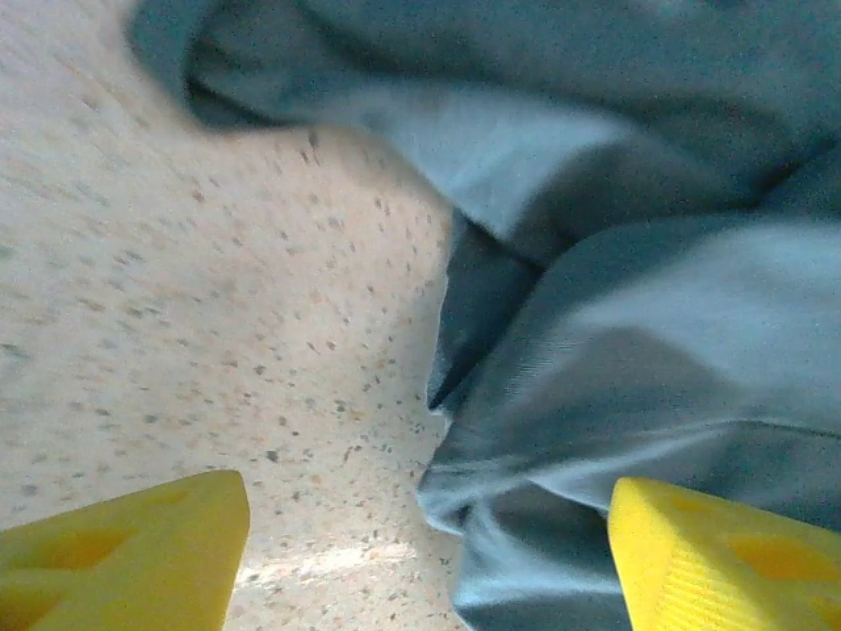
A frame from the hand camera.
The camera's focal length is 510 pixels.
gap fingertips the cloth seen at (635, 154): 0.115m
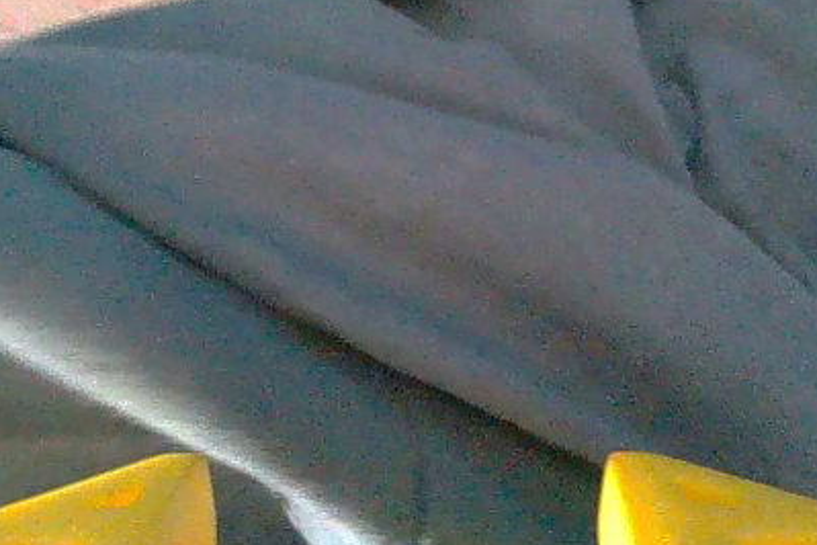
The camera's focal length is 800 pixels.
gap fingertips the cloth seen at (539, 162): 0.048m
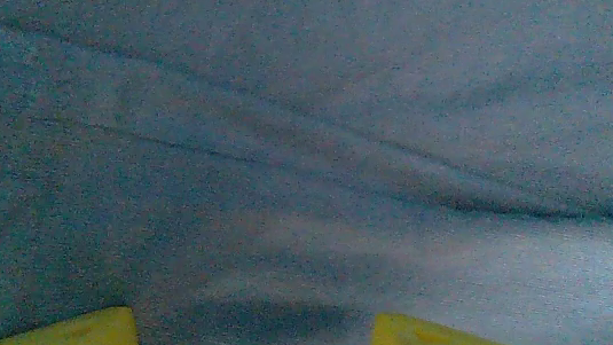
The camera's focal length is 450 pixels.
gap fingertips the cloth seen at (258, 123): 0.046m
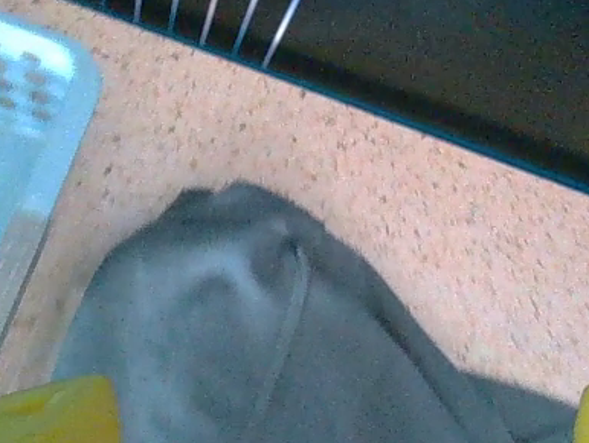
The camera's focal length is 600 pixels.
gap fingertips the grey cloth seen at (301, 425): 0.180m
